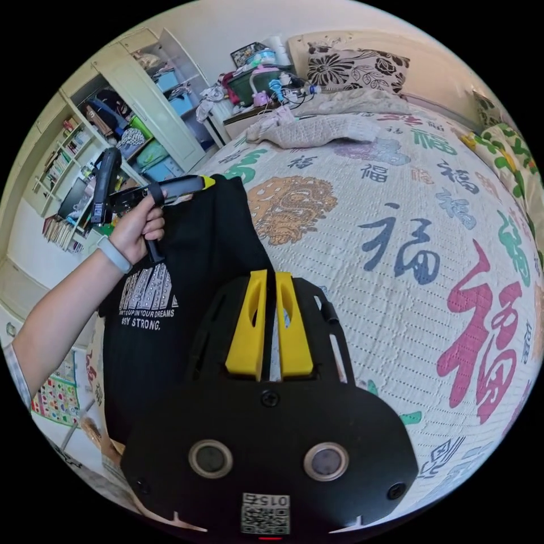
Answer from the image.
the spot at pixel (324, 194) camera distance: 9.6 in.
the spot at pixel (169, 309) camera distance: 10.0 in.
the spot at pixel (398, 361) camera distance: 4.5 in.
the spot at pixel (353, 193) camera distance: 8.8 in.
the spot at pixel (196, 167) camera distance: 71.2 in.
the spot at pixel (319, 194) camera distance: 9.8 in.
